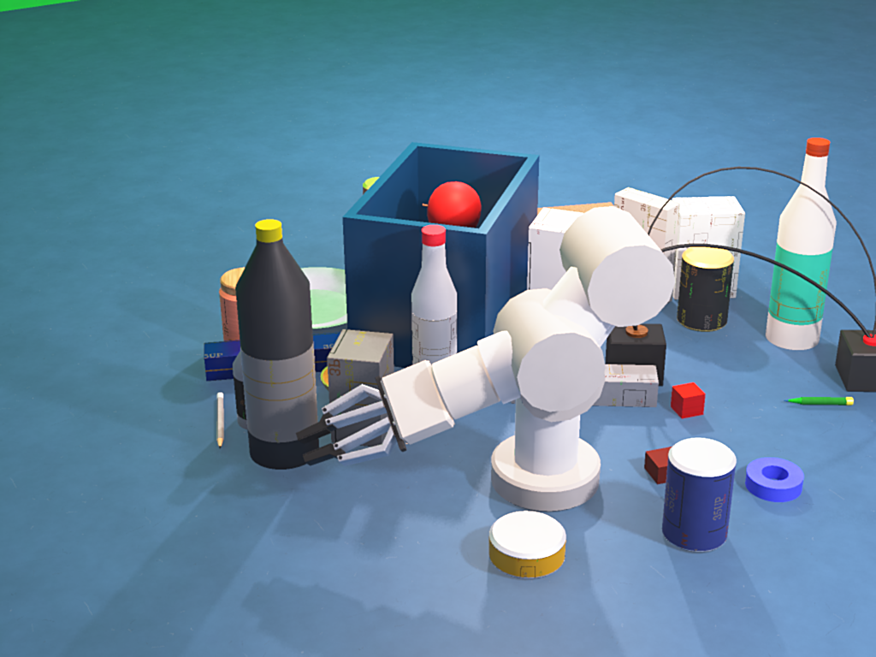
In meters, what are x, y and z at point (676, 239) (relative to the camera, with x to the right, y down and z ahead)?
(0.357, -0.132, 2.007)

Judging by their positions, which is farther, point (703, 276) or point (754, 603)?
point (703, 276)

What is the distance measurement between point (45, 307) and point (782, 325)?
3.611ft

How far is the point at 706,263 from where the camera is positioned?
192.1 cm

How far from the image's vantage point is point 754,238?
2.26m

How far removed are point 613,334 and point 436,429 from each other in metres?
0.41

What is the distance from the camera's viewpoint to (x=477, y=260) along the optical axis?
1769 millimetres

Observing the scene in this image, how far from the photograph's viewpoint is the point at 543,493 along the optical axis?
156.2cm

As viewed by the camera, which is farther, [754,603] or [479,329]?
[479,329]

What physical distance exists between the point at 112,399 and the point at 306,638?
56.8 cm

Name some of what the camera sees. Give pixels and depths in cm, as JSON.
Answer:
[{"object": "bottle", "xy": [276, 352], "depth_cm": 158.2}, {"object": "can", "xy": [527, 545], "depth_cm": 146.5}]

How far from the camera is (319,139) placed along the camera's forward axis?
2.70m

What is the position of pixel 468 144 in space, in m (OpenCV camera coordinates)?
(0.060, -0.367, 2.671)

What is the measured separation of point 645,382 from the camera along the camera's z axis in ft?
5.80

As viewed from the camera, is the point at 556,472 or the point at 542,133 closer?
the point at 556,472

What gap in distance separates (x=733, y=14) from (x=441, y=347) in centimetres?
207.1

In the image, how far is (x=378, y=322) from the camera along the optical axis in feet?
6.10

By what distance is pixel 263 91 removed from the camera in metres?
2.97
